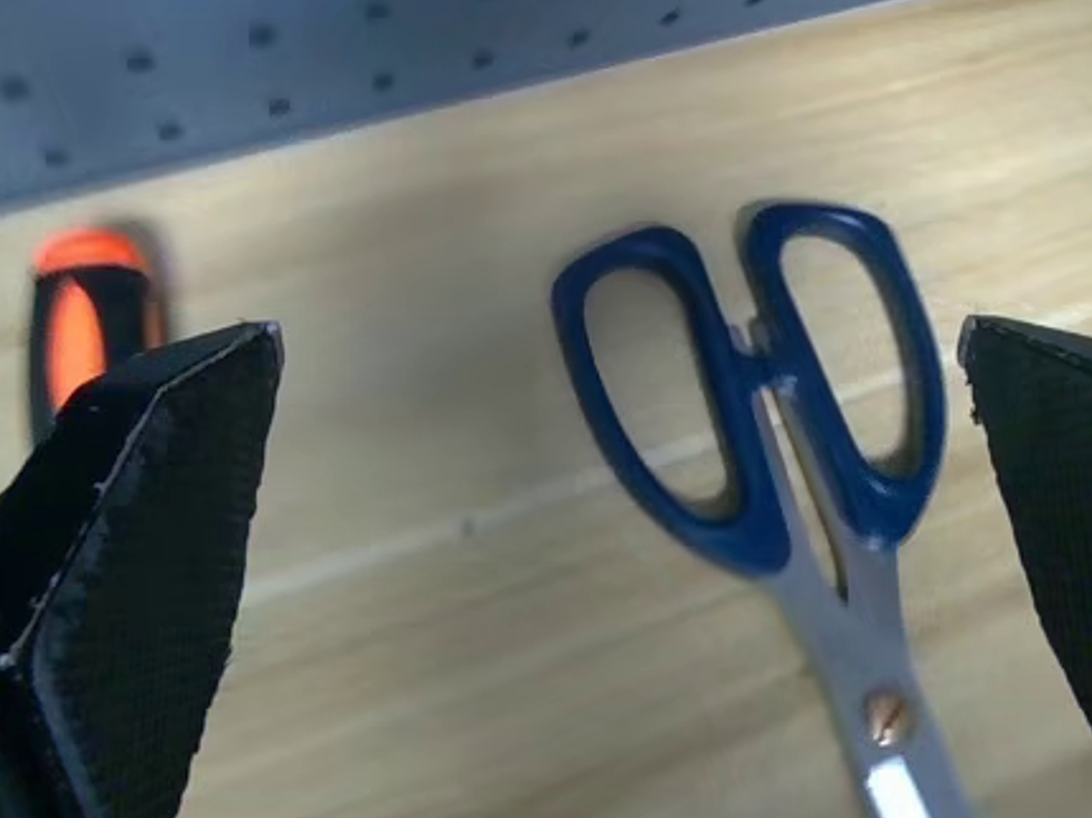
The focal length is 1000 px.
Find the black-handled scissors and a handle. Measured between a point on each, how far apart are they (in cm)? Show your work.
Black-handled scissors: pixel (846, 618), depth ≈ 19.4 cm
Handle: pixel (745, 534), depth ≈ 19.9 cm
Offset across the image ≈ 2.4 cm
Depth offset = 19.9 - 19.4 = 0.5 cm
Distance = √(offset across the image² + depth offset²) = √(2.4² + 0.5²) = 2.5 cm
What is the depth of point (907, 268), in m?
0.230
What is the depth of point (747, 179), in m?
0.244
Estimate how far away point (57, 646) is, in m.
0.060
